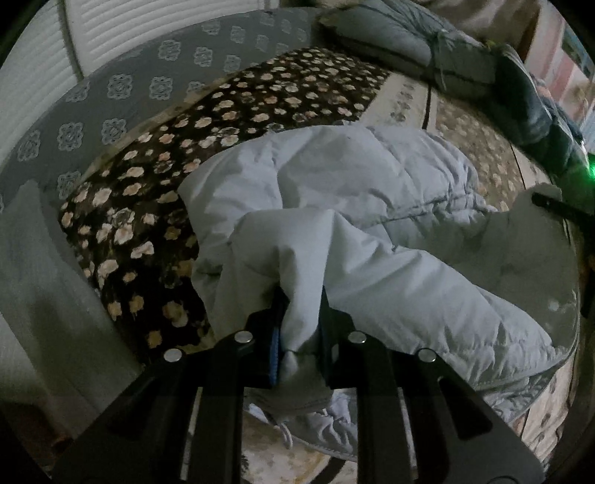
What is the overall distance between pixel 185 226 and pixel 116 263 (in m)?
0.127

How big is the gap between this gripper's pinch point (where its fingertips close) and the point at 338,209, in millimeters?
145

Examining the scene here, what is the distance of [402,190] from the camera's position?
10.52 inches

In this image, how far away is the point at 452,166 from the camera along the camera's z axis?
11.94 inches

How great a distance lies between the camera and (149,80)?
433 millimetres

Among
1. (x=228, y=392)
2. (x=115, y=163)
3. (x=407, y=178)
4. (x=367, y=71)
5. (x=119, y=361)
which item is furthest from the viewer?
(x=367, y=71)

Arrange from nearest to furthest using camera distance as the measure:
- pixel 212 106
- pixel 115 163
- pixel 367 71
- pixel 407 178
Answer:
pixel 407 178 → pixel 115 163 → pixel 212 106 → pixel 367 71

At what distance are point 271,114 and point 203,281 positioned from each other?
44.6 centimetres

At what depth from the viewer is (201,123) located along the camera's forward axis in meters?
0.465

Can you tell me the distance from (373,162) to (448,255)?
0.192m

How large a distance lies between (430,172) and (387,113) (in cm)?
34.8

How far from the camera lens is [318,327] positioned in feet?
0.290

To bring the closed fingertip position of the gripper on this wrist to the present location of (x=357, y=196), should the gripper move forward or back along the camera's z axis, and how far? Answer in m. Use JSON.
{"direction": "forward", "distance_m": 0.125}

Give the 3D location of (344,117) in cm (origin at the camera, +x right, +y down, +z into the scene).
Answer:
(12.5, -30.0, 50.4)

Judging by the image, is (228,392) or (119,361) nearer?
(228,392)

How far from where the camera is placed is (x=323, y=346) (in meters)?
0.075

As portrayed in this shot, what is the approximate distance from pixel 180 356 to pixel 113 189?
0.444 m

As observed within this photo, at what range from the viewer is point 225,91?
0.546m

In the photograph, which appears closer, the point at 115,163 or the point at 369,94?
the point at 115,163

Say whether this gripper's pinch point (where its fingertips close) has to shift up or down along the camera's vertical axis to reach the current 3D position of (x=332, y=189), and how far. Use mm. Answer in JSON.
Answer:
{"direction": "up", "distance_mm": 92}

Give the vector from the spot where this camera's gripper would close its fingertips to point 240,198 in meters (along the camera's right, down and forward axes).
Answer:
(-0.060, -0.080, 0.118)

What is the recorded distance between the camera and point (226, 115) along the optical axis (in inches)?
19.05

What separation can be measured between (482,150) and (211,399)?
80.8 centimetres

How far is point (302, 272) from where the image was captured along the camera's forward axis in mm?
99

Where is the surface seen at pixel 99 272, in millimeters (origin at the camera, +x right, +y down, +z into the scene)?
(-297, 51, 253)

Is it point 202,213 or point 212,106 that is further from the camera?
point 212,106

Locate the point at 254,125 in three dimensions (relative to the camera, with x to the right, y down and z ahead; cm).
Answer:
(-9.0, -25.6, 47.0)
